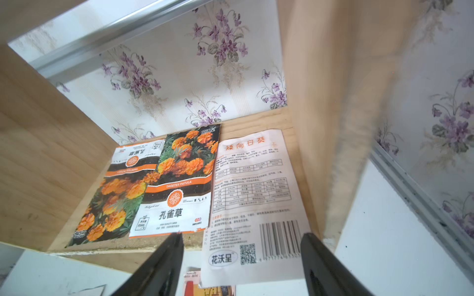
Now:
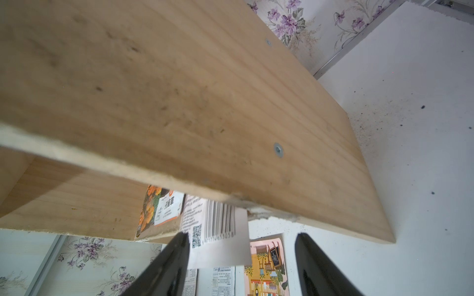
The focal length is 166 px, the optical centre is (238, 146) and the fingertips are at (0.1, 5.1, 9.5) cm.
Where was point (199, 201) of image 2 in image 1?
[245, 222]
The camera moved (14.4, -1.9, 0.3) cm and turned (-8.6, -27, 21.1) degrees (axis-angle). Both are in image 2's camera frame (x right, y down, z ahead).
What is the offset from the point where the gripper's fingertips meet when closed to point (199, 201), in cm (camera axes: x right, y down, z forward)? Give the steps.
Same point in image 1: (245, 222)
Lens distortion: small
Without the rotation = (245, 222) rotated by (8.6, 27, -21.1) degrees = (355, 181)
Parallax in x = 355 − 199 = 156 px
Pixels from centre = 355 − 238 = 117 px
Depth = (focal length × move right − pixels from centre × move ahead) / parallax = (166 × 14.4 − 117 × 0.3) / 156 = (2390.4 − 35.1) / 156 = 2355.3 / 156 = 15.1 cm
Right of the camera ≈ -3.5 cm
Down from the camera ≈ 4.6 cm
Offset = (right, down, depth) − fingertips = (-3.5, 4.6, 15.1) − (0.1, 5.1, 9.5) = (-3.6, -0.5, 5.6) cm
Would the fingertips close on that exact spot? no
